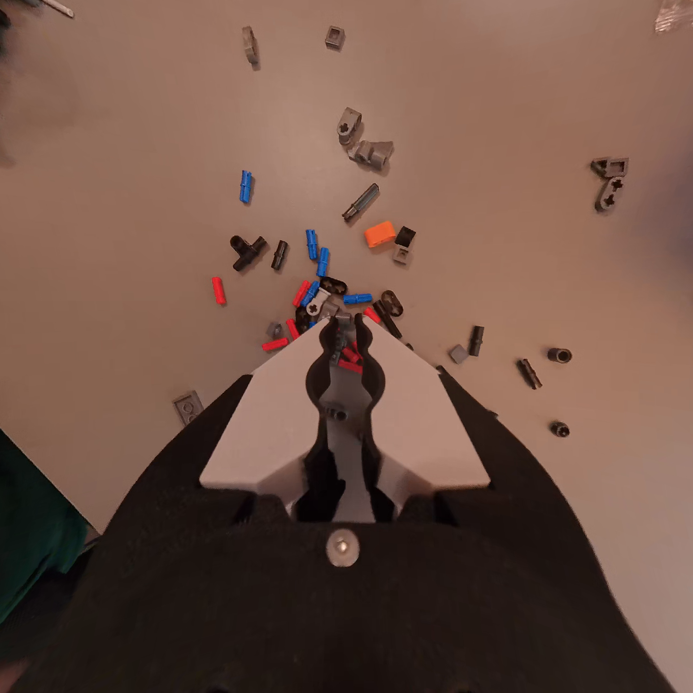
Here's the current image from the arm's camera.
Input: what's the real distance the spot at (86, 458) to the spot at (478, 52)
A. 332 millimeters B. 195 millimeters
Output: A.
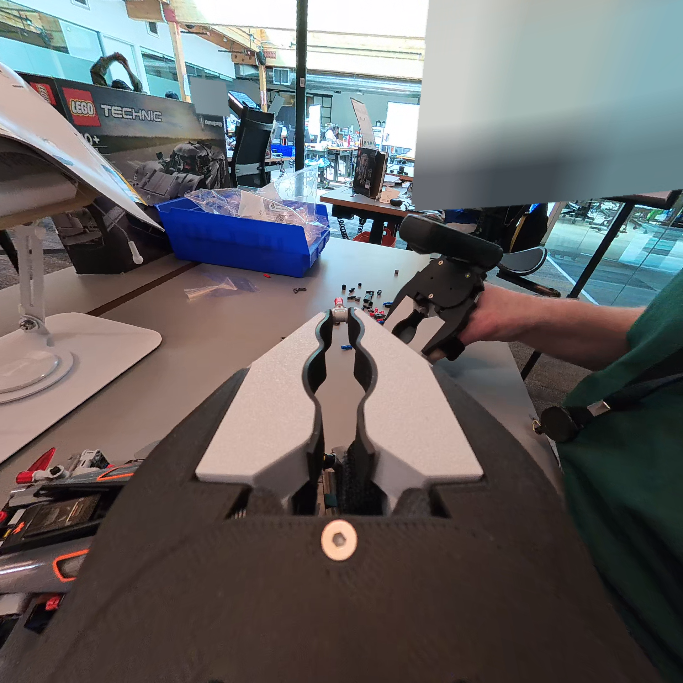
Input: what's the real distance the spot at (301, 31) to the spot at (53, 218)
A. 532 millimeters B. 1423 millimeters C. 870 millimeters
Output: B.
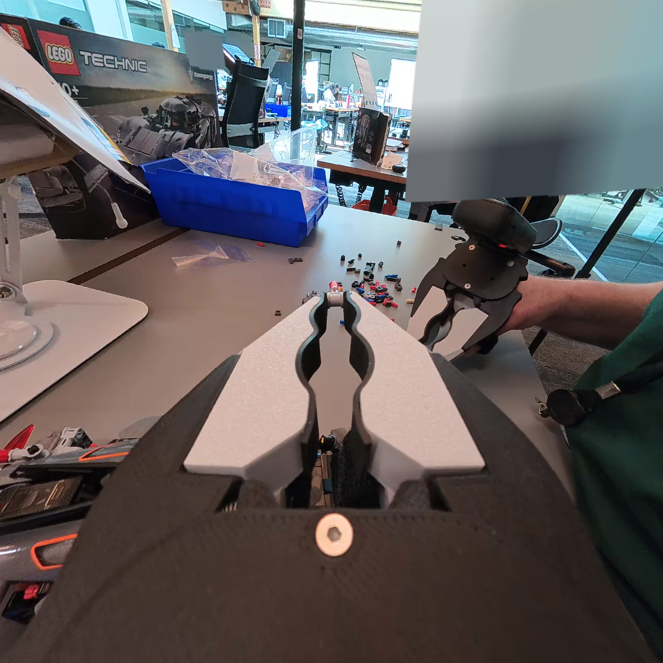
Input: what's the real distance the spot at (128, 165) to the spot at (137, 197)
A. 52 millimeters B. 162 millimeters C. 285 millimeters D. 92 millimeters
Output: A.
